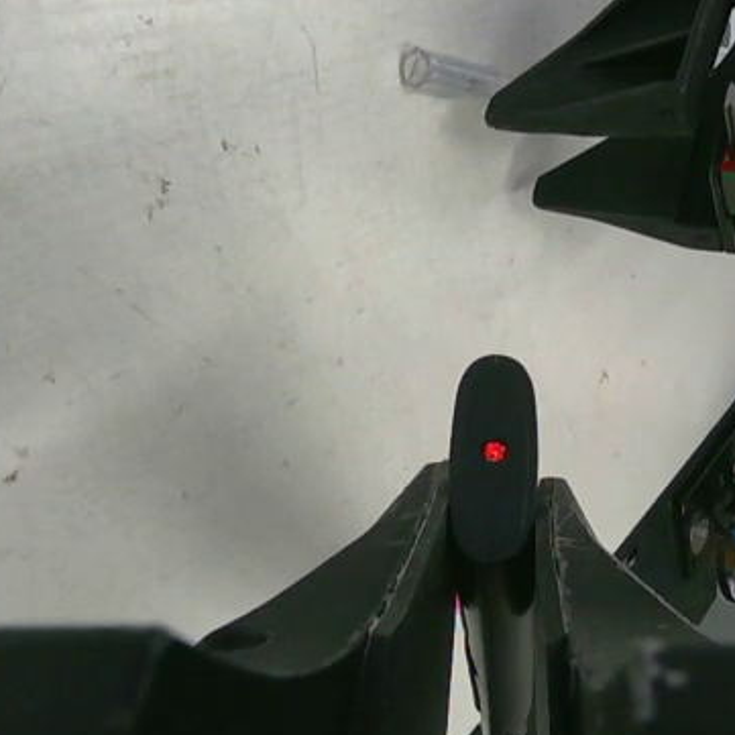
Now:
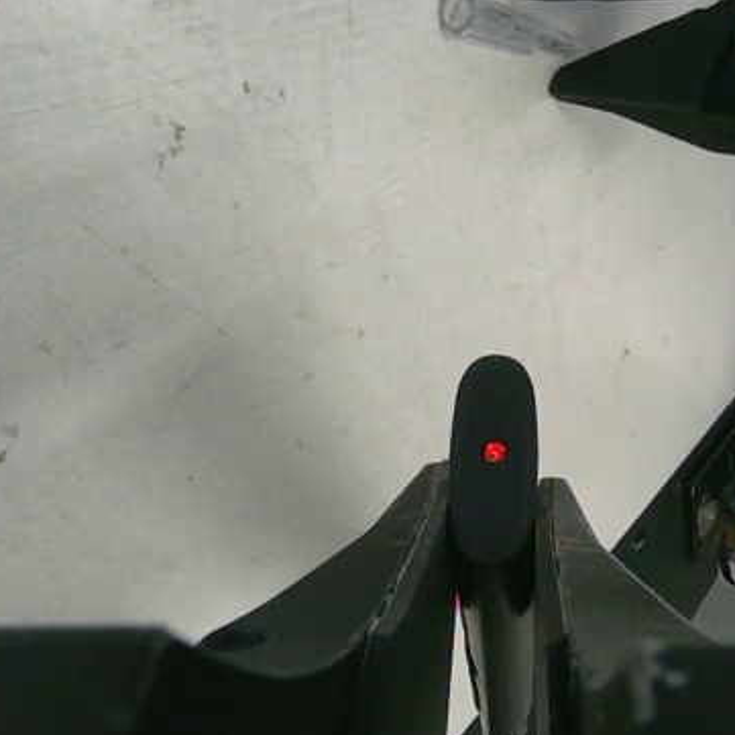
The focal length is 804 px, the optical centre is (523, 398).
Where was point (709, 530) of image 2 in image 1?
[703, 548]
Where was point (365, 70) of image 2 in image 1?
[333, 125]
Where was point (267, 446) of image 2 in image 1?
[256, 467]
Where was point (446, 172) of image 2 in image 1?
[415, 212]
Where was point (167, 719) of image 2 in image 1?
on the gripper
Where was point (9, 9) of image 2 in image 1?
[15, 89]
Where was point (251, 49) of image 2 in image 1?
[227, 112]
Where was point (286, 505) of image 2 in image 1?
[275, 522]
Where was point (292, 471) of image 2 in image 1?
[280, 489]
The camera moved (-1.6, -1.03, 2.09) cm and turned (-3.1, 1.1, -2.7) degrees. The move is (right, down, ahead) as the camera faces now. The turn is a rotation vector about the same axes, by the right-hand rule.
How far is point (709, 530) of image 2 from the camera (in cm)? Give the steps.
Match in image 1: (703, 548)
Lens distortion: small
Without the rotation = (703, 548) rotated by (3.1, -1.1, 2.7) degrees = (679, 511)
Disparity in x = 679 − 709 = -30 px
Pixels from centre = 679 − 523 = 156 px
Depth = (focal length × move right − pixels from centre × move ahead) ÷ disparity = (804 × (-1.6) − 156 × 2.09) ÷ (-30) = (-1286.4 − 326.04) ÷ (-30) = -1612.44 ÷ (-30) = 53.7 cm
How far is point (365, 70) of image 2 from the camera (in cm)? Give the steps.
Match in image 1: (333, 125)
Lens distortion: small
Without the rotation = (333, 125) rotated by (3.1, -1.1, 2.7) degrees = (327, 65)
Disparity in x = 327 − 365 = -38 px
Pixels from centre = 327 − 523 = -196 px
Depth = (focal length × move right − pixels from centre × move ahead) ÷ disparity = (804 × (-1.6) − (-196) × 2.09) ÷ (-38) = (-1286.4 − (-409.64)) ÷ (-38) = -876.76 ÷ (-38) = 23.1 cm
